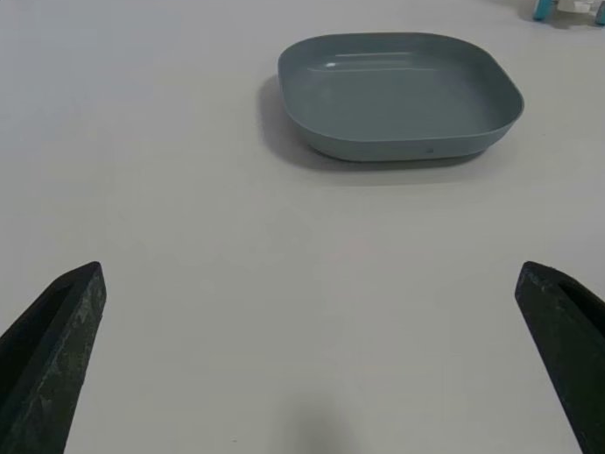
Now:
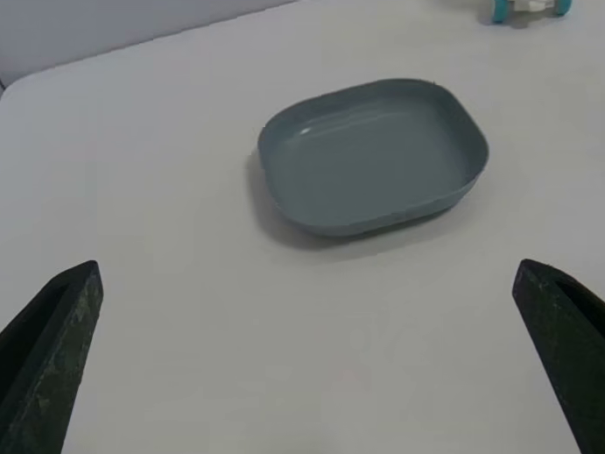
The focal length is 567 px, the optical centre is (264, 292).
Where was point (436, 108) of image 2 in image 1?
[470, 69]
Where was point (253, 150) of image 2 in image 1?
[273, 74]
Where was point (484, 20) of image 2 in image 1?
[525, 16]
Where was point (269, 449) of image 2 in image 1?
[242, 344]
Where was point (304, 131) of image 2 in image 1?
[330, 65]
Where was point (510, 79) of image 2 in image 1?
[546, 64]
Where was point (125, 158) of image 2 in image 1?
[132, 61]
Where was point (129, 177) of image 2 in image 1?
[133, 77]
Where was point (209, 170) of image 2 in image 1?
[221, 86]
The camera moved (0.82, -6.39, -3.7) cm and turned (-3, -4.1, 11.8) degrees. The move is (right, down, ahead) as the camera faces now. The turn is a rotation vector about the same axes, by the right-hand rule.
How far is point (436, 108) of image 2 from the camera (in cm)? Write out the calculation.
Same point in image 1: (470, 69)
Lens distortion: small
With the camera's turn undone = (470, 69) rotated by (3, 4.1, -11.8) degrees = (466, -16)
Shift in y = -16 - 108 = -124 px
Pixels from centre = -16 - 292 = -308 px
Depth = (focal length × move down - pixels from centre × move ahead) / shift = (567 × (-6.39) - (-308) × (-3.7)) / (-124) = (-3623.13 - 1139.6) / (-124) = -4762.73 / (-124) = 38.4 cm
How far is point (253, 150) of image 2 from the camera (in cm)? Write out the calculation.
Same point in image 1: (273, 74)
Lens distortion: small
With the camera's turn undone = (273, 74) rotated by (3, 4.1, -11.8) degrees = (265, 38)
Shift in y = 38 - 150 = -112 px
Pixels from centre = 38 - 292 = -254 px
Depth = (focal length × move down - pixels from centre × move ahead) / shift = (567 × (-6.39) - (-254) × (-3.7)) / (-112) = (-3623.13 - 939.8) / (-112) = -4562.93 / (-112) = 40.7 cm
